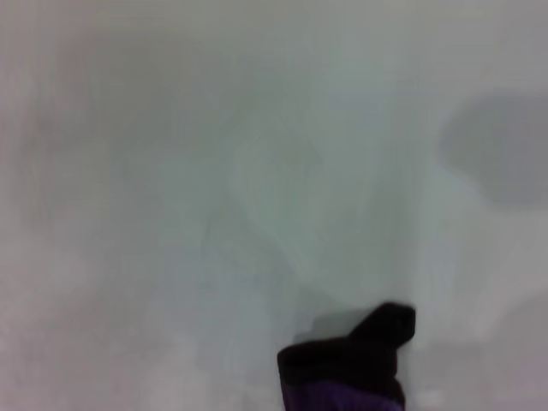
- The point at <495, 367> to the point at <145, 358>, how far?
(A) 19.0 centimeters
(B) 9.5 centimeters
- (A) 19.0 centimeters
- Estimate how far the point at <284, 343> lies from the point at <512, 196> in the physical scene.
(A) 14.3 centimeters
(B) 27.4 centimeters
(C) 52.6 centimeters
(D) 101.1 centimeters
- (A) 14.3 centimeters
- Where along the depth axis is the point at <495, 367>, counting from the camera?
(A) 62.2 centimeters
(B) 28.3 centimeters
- (B) 28.3 centimeters
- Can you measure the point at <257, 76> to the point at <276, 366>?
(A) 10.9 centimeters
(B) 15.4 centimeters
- (B) 15.4 centimeters
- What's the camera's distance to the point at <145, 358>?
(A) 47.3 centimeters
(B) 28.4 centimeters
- (B) 28.4 centimeters
